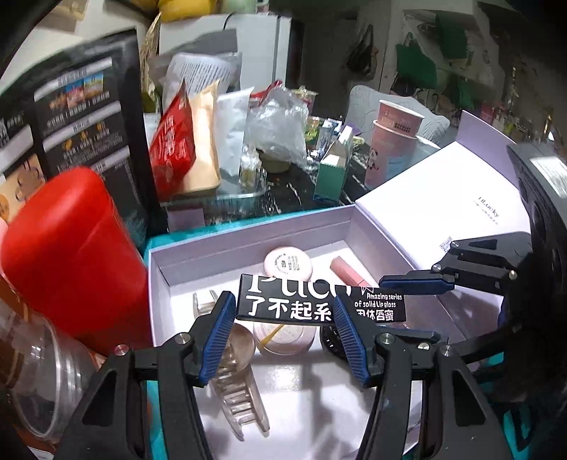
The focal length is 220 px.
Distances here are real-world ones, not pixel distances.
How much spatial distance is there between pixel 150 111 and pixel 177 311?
404 mm

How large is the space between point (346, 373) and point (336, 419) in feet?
0.145

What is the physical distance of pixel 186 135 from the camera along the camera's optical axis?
208mm

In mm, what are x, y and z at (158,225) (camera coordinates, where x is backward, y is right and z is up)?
(-248, -160, 18)

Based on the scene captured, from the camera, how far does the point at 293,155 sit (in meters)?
0.290

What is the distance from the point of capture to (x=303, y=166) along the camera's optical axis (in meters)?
0.439

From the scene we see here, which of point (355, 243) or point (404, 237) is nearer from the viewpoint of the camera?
point (404, 237)

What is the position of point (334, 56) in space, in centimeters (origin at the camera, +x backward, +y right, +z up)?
(-192.5, 64.7, 228.0)

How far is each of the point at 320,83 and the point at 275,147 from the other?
9.882ft

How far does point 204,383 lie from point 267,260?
15.4cm

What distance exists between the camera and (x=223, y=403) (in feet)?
0.380

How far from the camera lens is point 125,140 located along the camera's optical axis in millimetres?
157

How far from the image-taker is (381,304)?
0.133 m

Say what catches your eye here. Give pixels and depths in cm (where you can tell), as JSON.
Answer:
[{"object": "open lilac box", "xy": [248, 241], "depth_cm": 20.8}, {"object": "red canister", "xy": [71, 255]}, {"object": "long black lip-gloss box", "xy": [305, 304], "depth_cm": 12.1}, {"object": "small jar", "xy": [284, 336], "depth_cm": 16.9}, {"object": "green carton", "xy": [333, 173], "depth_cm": 31.3}]

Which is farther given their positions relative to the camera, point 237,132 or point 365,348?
point 237,132

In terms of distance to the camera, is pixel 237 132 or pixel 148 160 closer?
pixel 148 160

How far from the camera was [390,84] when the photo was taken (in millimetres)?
1307

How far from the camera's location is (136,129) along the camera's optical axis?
0.536 feet
